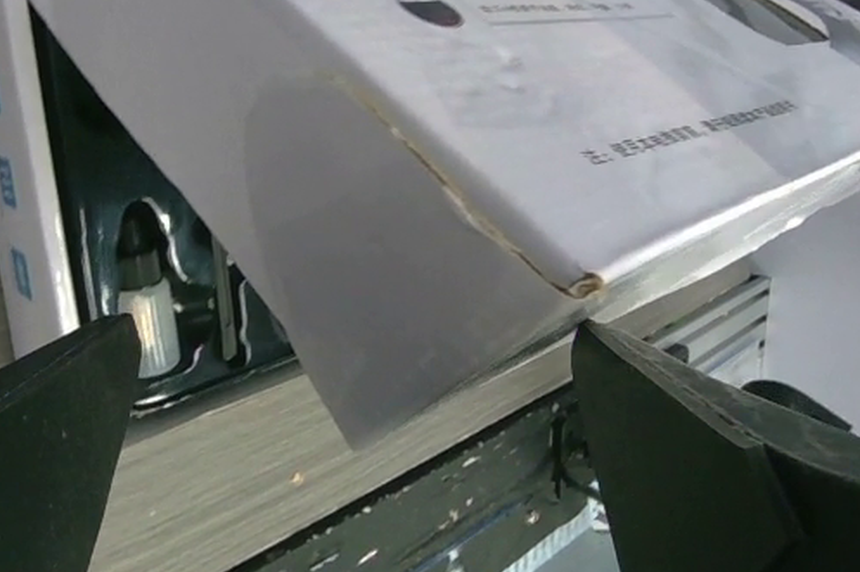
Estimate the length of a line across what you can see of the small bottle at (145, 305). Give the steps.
True size ~ 5.9 cm
Edges: (130, 205), (156, 376)
Size in the image = sqrt((156 - 130)**2 + (376 - 205)**2) = 173 px
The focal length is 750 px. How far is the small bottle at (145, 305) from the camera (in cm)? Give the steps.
Depth = focal length * true size / size in the image = 750 * 5.9 / 173 = 25.6 cm
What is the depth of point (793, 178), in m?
0.136
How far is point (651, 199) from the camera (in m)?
0.113
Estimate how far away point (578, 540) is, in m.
0.592
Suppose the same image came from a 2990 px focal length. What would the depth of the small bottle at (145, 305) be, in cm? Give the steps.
Depth = focal length * true size / size in the image = 2990 * 5.9 / 173 = 102.0 cm
